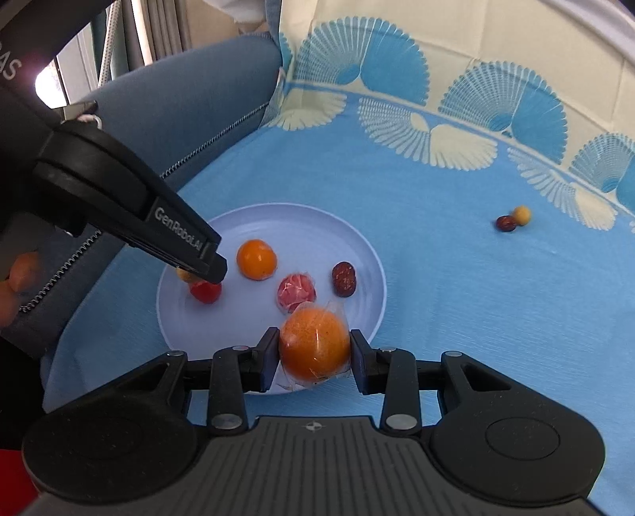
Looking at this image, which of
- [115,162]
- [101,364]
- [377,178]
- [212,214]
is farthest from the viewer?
[377,178]

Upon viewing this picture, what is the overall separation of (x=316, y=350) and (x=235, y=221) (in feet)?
0.733

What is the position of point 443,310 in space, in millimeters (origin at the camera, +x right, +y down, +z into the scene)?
(121, 41, 260)

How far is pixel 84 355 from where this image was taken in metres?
0.209

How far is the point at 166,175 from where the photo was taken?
33.8 cm

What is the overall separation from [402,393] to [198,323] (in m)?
0.215

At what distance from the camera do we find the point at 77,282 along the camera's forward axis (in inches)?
9.11

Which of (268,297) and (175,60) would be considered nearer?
(268,297)

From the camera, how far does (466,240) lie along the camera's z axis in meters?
0.319

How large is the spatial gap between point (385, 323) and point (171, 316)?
0.617 ft

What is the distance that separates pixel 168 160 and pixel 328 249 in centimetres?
24.0

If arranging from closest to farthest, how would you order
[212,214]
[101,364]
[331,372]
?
[331,372]
[101,364]
[212,214]

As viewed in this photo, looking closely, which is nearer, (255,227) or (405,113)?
(255,227)

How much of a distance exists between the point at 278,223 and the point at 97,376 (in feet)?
0.795

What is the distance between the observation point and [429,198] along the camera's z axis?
367mm

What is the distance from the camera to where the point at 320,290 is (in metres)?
0.267

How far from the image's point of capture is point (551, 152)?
0.419 m

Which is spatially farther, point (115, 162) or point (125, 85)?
point (125, 85)

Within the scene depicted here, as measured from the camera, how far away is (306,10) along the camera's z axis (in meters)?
0.428

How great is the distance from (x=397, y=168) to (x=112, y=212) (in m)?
0.405

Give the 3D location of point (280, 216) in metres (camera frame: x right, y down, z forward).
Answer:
(-0.037, -0.053, 0.315)

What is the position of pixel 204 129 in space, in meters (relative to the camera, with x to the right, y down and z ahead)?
(-0.161, -0.199, 0.381)

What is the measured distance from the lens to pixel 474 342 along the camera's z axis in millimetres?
236
